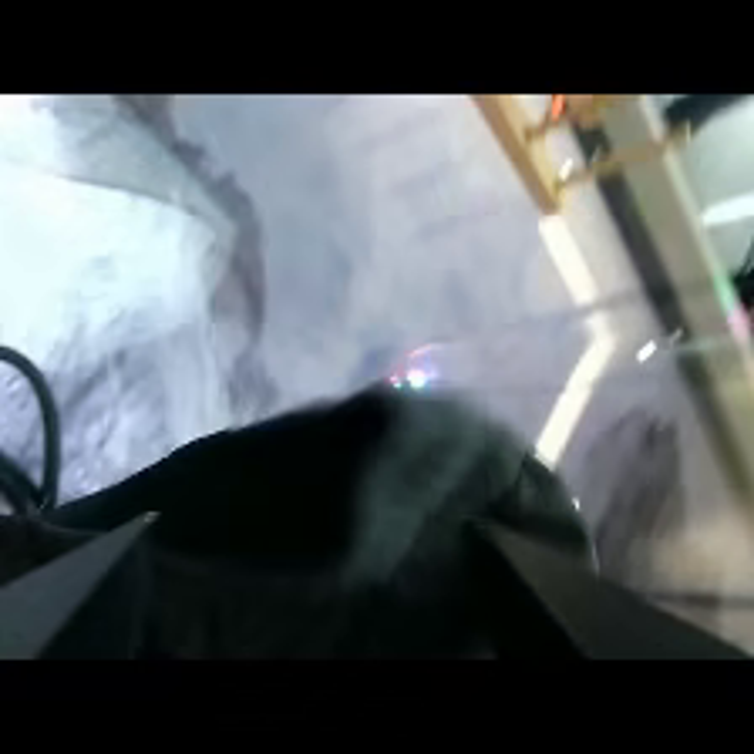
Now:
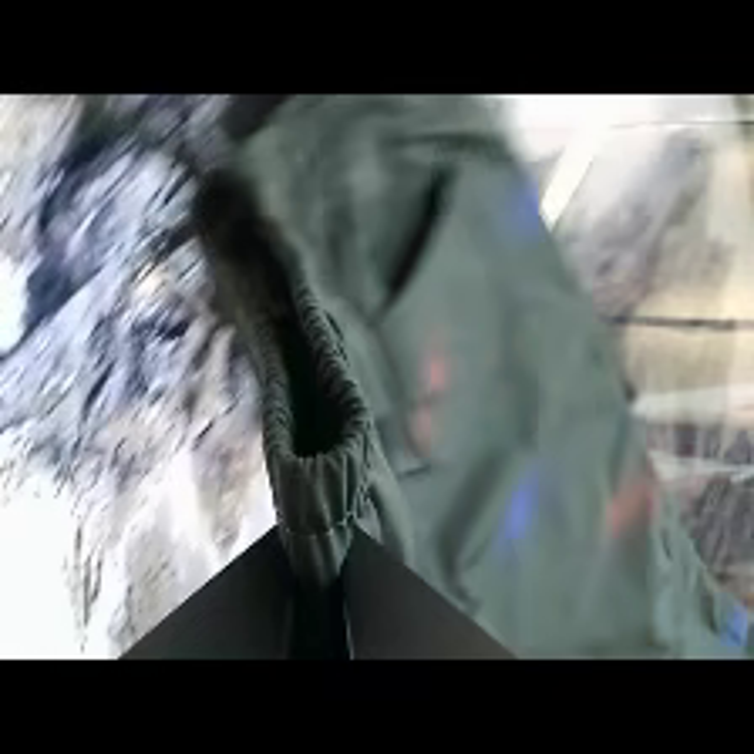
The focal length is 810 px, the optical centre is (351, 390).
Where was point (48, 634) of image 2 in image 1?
out of view
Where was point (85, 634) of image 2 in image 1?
out of view
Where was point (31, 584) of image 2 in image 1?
out of view
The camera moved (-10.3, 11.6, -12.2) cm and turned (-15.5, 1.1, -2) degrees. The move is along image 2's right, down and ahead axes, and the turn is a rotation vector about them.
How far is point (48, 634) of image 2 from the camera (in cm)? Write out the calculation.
In image 1: out of view, so can't triangulate
Depth by eye: about 32.1 cm
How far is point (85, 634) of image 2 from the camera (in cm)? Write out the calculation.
In image 1: out of view, so can't triangulate
Depth by eye: about 33.1 cm
